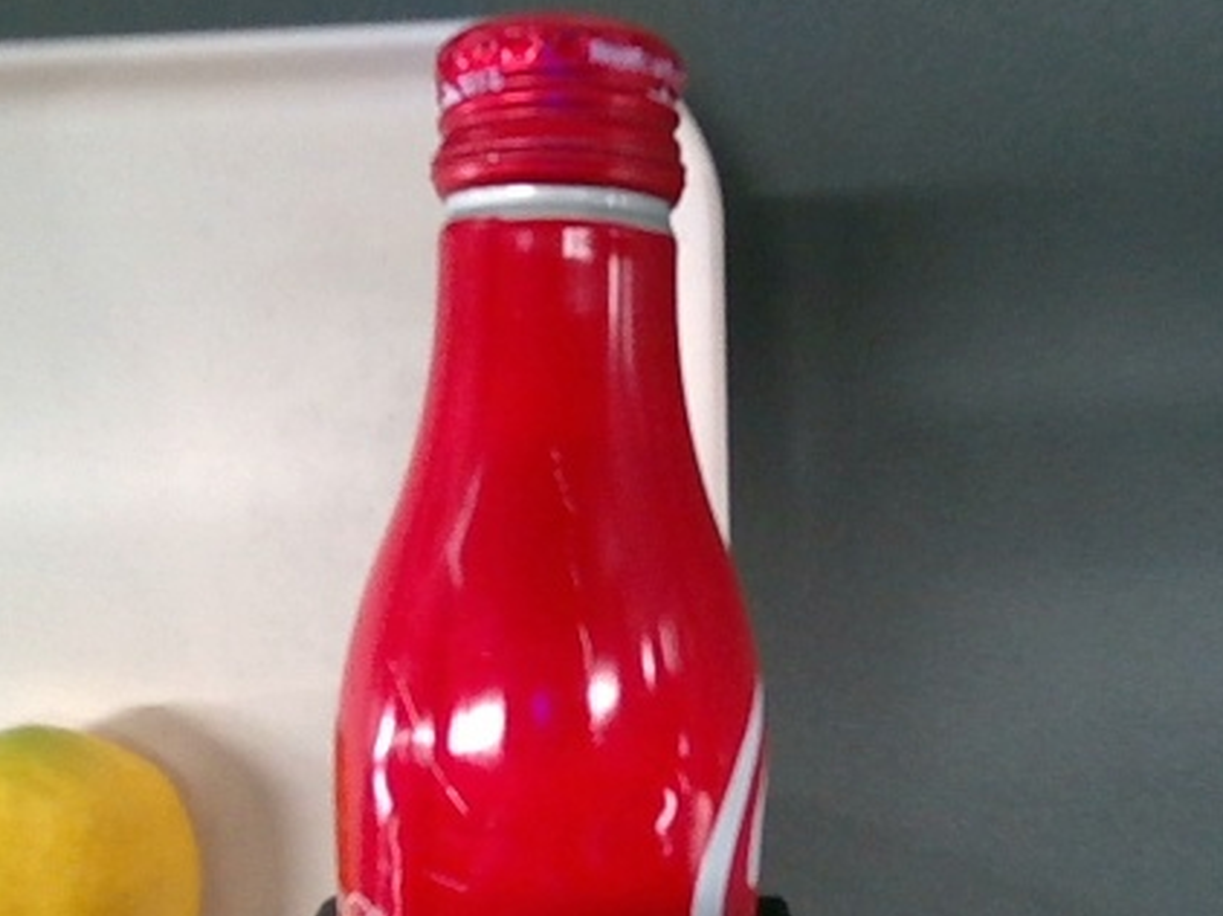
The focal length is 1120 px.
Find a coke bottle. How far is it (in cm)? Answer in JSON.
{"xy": [549, 758], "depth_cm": 11.0}
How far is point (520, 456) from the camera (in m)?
0.111
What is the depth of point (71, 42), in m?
0.200
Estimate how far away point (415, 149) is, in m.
0.201
